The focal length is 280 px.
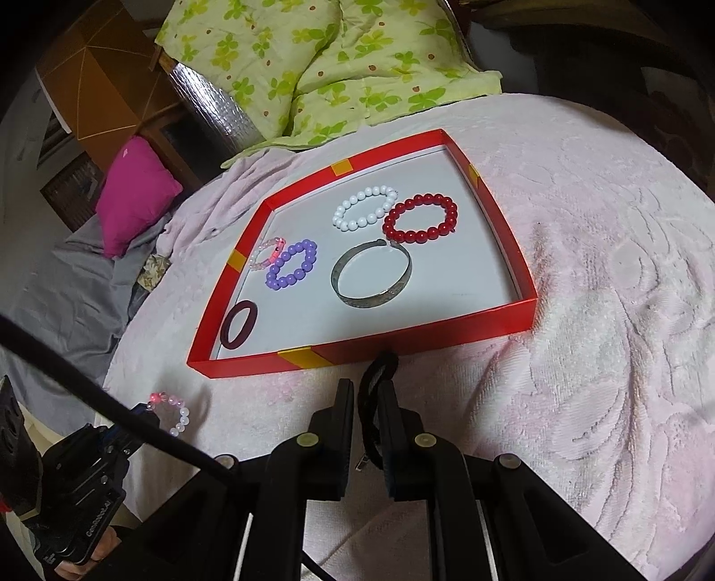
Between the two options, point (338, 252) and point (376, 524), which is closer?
point (376, 524)

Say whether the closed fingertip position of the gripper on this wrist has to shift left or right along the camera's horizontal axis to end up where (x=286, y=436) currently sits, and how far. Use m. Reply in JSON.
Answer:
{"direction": "left", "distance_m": 0.052}

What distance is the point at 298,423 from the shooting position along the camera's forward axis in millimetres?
167

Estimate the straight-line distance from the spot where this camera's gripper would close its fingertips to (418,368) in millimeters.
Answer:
40

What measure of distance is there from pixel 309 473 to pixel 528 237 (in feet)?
0.67

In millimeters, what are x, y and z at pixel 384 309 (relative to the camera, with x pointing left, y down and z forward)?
(-15, -4, 184)

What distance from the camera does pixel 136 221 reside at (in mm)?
633

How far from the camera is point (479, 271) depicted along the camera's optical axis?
0.555ft

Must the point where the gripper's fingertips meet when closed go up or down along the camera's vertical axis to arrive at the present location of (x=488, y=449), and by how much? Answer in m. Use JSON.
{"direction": "down", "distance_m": 0.029}

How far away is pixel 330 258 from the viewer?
0.24m

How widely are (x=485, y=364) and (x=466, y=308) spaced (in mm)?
38

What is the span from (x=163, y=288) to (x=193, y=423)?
45.0 cm

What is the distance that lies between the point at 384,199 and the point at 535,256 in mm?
156

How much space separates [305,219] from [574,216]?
281 millimetres

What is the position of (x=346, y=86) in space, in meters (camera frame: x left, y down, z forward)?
(0.045, -0.641, 0.571)

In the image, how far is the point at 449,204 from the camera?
0.679ft

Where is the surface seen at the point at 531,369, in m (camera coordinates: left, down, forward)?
(-0.089, 0.029, 0.123)

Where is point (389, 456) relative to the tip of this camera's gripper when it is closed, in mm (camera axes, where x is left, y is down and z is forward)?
(-7, 6, -55)

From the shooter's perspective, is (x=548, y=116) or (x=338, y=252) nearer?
(x=338, y=252)

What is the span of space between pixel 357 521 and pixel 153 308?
0.59 metres

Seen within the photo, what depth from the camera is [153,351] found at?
0.35 metres

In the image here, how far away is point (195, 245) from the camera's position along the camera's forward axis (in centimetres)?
59.5

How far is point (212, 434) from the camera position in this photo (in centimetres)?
19.7

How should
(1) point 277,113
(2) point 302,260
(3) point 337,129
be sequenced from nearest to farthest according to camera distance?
(2) point 302,260
(3) point 337,129
(1) point 277,113

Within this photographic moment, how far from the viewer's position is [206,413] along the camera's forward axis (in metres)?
0.21

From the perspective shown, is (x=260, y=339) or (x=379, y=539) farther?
(x=260, y=339)

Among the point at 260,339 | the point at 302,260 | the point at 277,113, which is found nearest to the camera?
the point at 260,339
